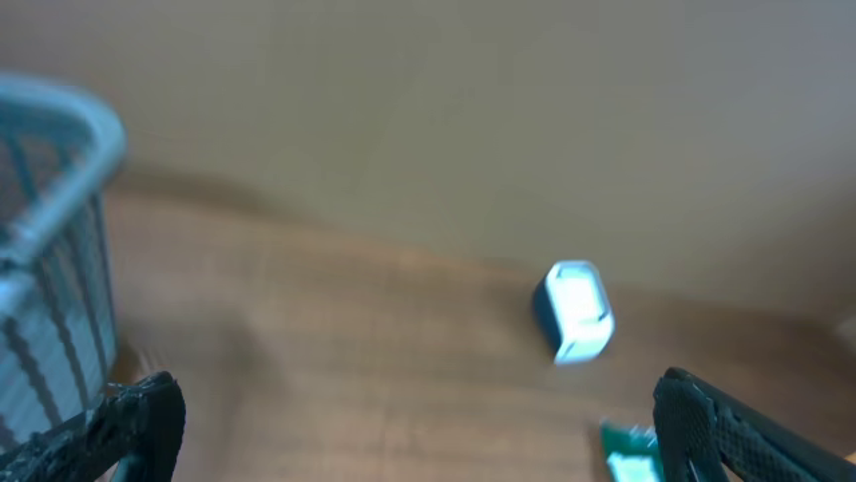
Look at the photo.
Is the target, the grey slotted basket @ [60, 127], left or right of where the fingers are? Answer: Left for the grey slotted basket @ [60, 127].
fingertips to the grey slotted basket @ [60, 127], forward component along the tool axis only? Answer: Something like 22.3 cm.
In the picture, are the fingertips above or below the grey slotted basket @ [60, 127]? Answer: In the picture, the fingertips are below the grey slotted basket @ [60, 127].
